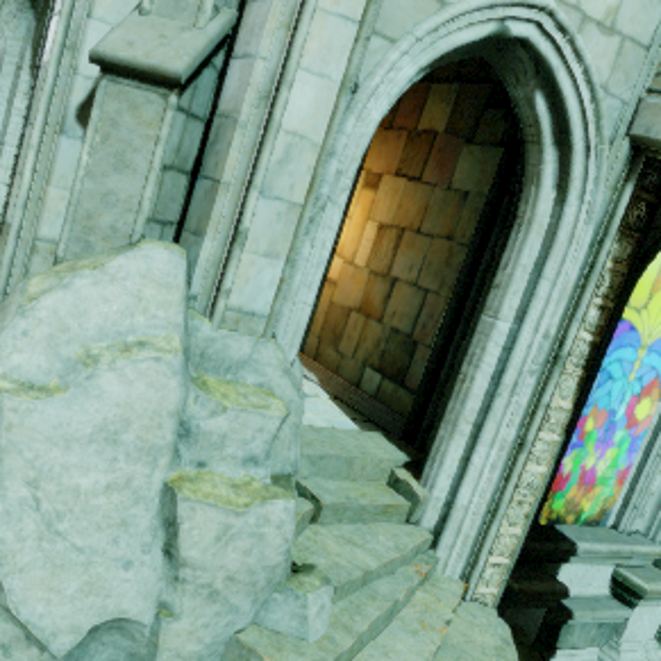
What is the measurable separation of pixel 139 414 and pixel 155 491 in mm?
596

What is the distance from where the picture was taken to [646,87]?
8059 mm

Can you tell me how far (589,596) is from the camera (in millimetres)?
10803

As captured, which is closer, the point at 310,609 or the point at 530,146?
the point at 310,609

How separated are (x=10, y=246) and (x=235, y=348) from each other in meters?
2.31

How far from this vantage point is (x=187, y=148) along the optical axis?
614 cm

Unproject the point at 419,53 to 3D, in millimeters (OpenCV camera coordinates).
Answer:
(702, -2396, 6498)

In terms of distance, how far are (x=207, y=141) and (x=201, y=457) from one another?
2.64 meters

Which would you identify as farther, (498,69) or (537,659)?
(537,659)

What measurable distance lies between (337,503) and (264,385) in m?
2.25

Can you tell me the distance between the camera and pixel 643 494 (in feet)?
36.9

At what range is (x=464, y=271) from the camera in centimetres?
965

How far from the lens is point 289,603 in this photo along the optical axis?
19.6ft

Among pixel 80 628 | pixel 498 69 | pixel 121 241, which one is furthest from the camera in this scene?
pixel 498 69

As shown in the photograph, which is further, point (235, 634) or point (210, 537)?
point (235, 634)

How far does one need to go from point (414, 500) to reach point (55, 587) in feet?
15.9

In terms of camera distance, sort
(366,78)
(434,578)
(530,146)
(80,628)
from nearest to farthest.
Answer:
1. (80,628)
2. (366,78)
3. (530,146)
4. (434,578)

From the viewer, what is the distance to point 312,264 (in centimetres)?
647

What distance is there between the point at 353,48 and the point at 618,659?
9021 mm

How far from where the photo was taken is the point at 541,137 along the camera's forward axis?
7.91 metres

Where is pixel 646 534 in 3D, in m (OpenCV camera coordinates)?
(4.35, 2.92, 11.56)

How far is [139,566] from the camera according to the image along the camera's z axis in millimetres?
5143

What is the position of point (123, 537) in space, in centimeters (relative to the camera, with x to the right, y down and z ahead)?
(-151, 149, 508)
